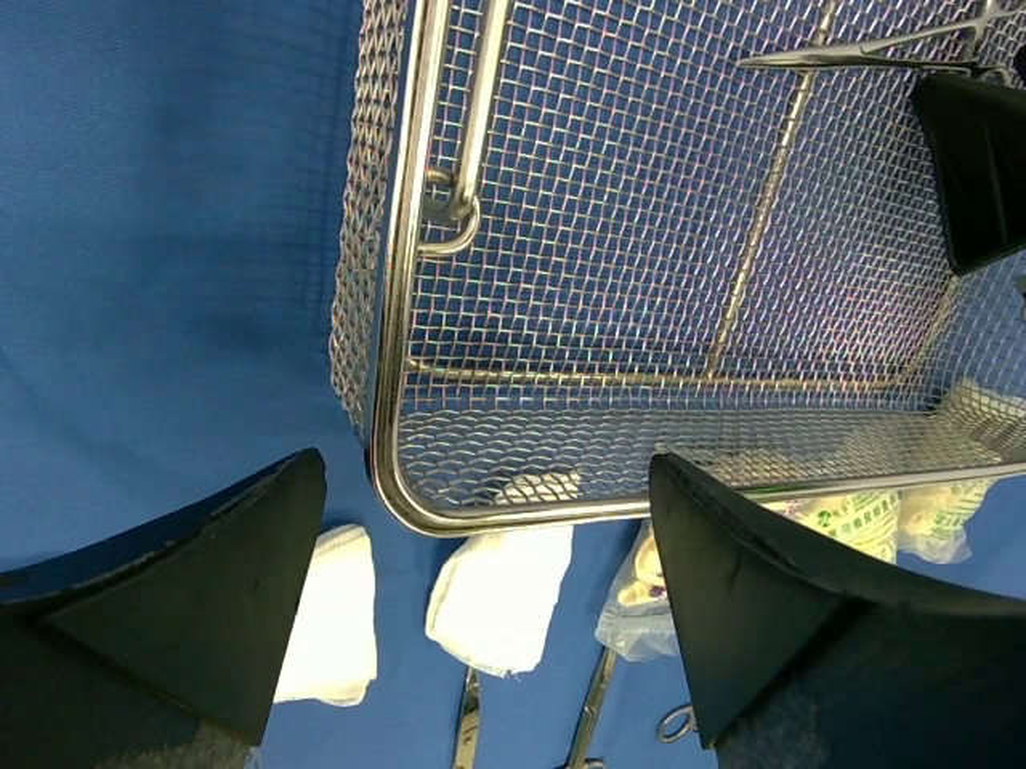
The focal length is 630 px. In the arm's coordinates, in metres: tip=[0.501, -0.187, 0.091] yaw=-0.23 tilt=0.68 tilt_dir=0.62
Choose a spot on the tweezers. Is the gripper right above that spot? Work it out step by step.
Tweezers: pixel (842, 55)
Spot straight below the gripper: (403, 375)
Offset right in the image ≈ 0.172 m
Offset up in the image ≈ 0.100 m
Image right, in the arm's axes = (cos(yaw), sin(yaw)) = (cos(-0.23), sin(-0.23)) = (0.974, -0.228)
Image up, in the arm's axes = (-sin(yaw), cos(yaw)) = (0.228, 0.974)
Move = offset right · image right + offset up · image up = 0.172 · (0.974, -0.228) + 0.100 · (0.228, 0.974) = (0.190, 0.058) m
Target = tip + move = (0.501, -0.187) + (0.190, 0.058) = (0.691, -0.129) m
Length of the move = √(0.190² + 0.058²) = 0.199 m
Lined up (within 0.02 m)? 0.199 ≥ 0.02, so no
